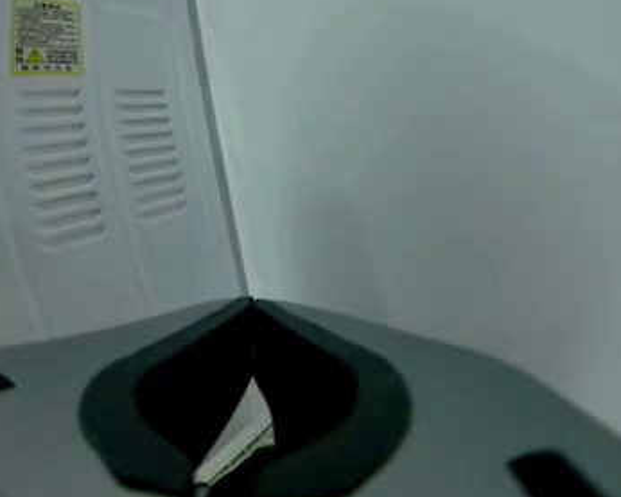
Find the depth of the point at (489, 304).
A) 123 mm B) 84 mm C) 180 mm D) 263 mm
C
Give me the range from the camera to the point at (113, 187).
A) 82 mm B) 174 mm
B
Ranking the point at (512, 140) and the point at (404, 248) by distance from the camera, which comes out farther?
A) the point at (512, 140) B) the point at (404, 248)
B
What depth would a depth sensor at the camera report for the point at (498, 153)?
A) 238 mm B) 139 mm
B
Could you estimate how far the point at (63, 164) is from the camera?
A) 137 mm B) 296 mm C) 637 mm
A
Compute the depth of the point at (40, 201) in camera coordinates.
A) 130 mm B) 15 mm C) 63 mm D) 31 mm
A
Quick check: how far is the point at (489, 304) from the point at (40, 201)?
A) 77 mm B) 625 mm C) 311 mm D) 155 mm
C
